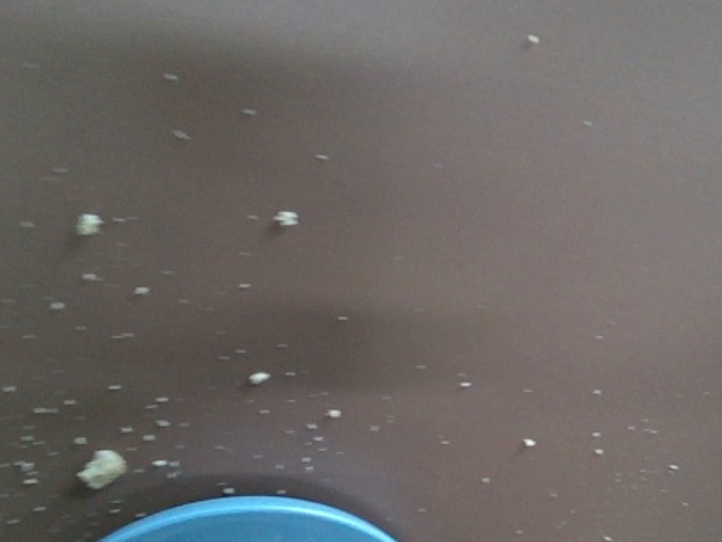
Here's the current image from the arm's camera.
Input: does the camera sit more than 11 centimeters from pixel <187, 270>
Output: Yes
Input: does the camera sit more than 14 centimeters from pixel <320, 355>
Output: Yes
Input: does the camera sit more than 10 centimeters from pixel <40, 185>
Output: Yes
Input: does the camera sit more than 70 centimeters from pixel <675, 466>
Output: No
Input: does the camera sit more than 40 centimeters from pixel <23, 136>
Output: No
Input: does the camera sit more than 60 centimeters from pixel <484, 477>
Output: No
